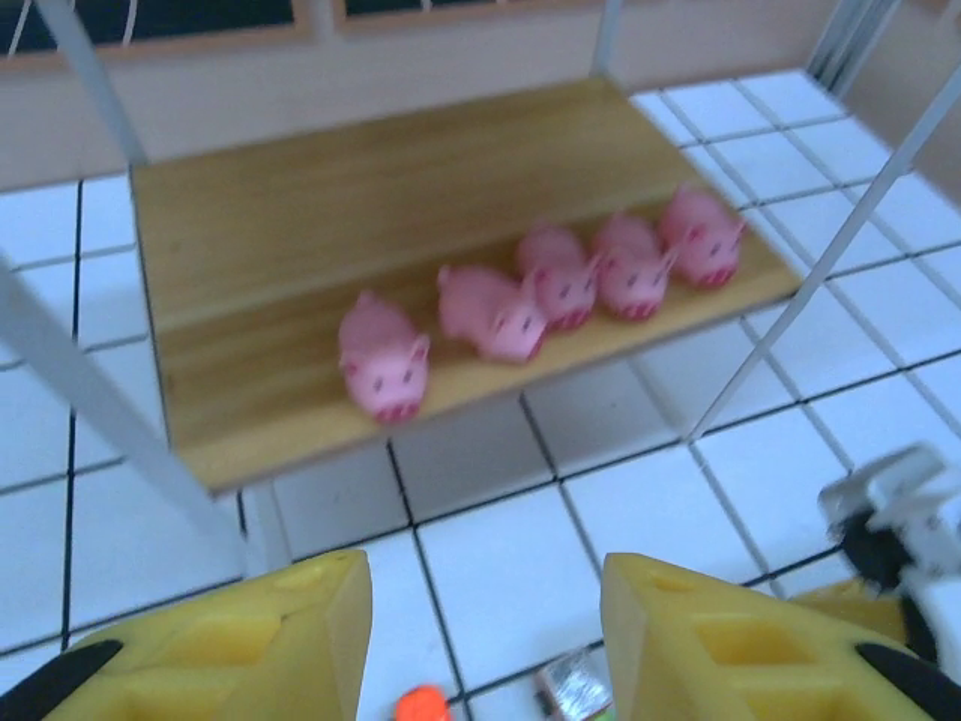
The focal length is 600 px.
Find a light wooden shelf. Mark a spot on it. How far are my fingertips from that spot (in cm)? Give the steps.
Where the fingertips would meet: pixel (486, 580), depth ≈ 9.4 cm
Light wooden shelf: pixel (376, 211), depth ≈ 29.9 cm
Forward = object depth - fingertip depth = 29.9 - 9.4 = 20.5 cm
Right of the fingertips ≈ -5.2 cm
Down from the fingertips ≈ -11.1 cm
Distance = √(forward² + right² + down²) = √(20.5² + (-5.2)² + (-11.1)²) = 23.9 cm
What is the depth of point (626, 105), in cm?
36.4
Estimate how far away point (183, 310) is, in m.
0.257
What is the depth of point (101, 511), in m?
0.366
